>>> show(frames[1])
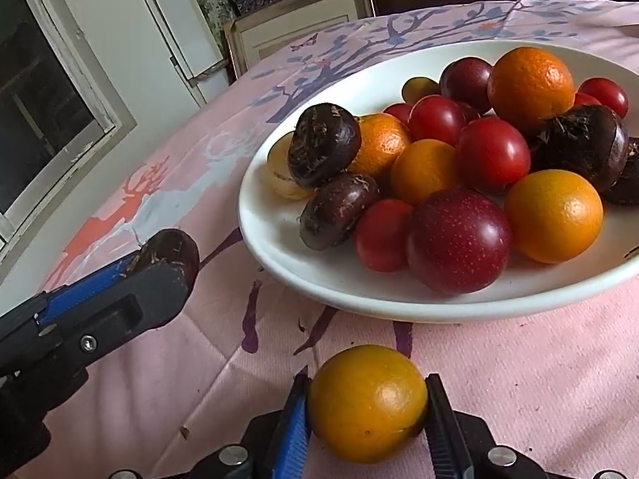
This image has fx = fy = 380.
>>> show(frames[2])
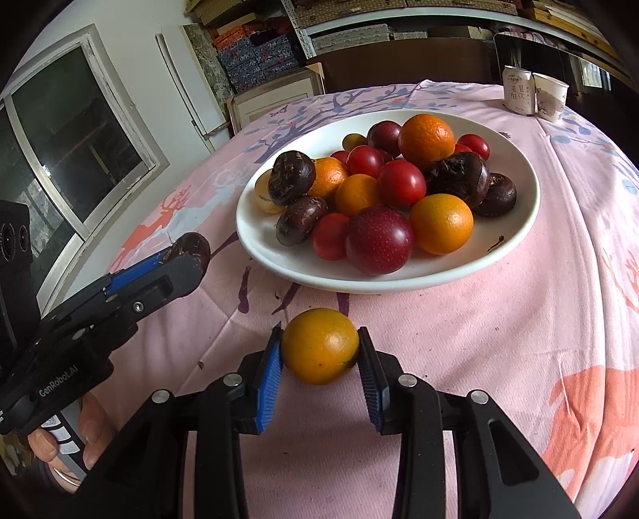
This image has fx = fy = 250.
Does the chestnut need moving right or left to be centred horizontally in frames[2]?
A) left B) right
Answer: B
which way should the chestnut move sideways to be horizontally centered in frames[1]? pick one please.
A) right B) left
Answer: A
